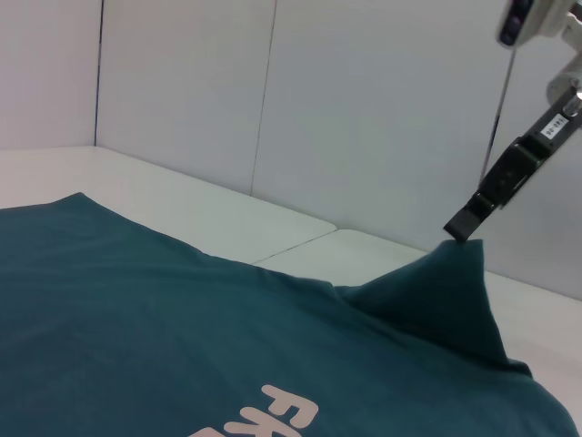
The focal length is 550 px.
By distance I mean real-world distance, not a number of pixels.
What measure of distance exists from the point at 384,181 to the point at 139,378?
56.2 cm

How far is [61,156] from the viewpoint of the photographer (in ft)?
3.419

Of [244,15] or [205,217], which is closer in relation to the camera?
[205,217]

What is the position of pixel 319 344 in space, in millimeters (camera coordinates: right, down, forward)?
(32, 113, 510)

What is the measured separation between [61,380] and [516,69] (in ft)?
2.216

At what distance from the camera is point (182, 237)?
0.737 metres

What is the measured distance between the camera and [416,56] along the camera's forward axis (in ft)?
2.707

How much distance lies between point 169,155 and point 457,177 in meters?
0.559

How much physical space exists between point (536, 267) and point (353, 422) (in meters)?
0.490

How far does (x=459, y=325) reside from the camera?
0.527 meters

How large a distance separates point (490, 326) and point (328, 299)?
0.164m

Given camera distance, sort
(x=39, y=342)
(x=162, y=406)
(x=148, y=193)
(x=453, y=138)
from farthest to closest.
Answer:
(x=148, y=193) → (x=453, y=138) → (x=39, y=342) → (x=162, y=406)

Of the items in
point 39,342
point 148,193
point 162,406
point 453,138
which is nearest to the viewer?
point 162,406

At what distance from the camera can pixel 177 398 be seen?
401mm

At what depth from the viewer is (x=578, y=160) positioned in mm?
738

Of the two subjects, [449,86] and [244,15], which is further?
[244,15]

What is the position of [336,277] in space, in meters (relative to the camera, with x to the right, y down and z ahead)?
(0.065, 0.069, 0.693)

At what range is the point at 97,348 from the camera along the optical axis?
448 millimetres

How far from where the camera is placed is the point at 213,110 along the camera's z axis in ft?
3.364

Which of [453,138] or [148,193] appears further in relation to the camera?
[148,193]

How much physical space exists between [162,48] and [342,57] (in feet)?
1.223

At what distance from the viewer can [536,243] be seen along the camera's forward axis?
77.9 centimetres

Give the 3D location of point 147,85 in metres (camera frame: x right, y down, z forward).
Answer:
(-0.268, -0.268, 1.088)
